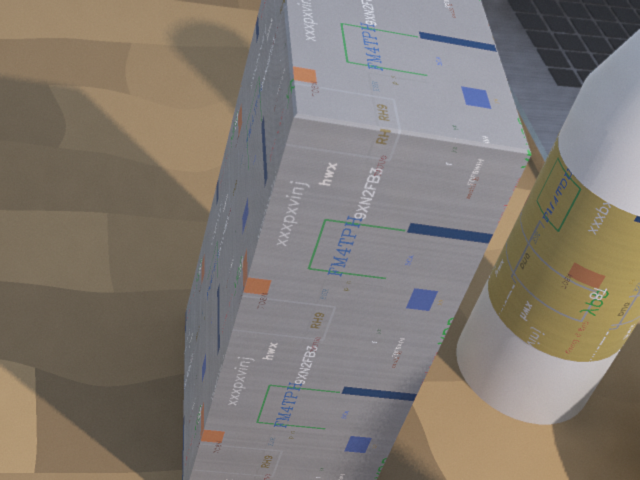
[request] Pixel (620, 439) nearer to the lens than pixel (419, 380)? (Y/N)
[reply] N
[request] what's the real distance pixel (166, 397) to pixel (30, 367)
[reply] 52 mm
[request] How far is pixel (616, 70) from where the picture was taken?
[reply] 382 mm
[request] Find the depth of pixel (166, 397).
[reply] 428 mm
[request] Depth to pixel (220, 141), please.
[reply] 549 mm
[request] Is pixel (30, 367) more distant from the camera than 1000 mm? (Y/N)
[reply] N
